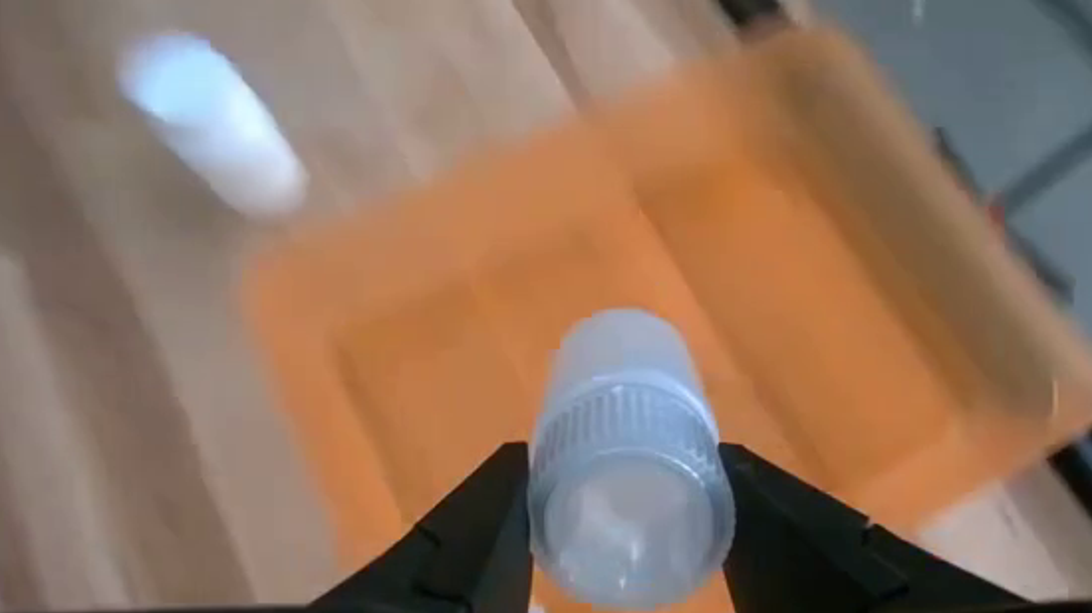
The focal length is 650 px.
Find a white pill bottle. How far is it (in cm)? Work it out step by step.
Location: (632, 477)
Edge pixels: (531, 460), (721, 460)
Size in the image = 721 − 531 = 190 px
Physical size ≈ 2.9 cm
Distance from the camera = focal length × physical size / size in the image = 650 × 2.9 / 190 = 9.9 cm
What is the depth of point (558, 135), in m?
0.24
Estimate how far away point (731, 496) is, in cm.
9.1
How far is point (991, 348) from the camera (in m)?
0.25
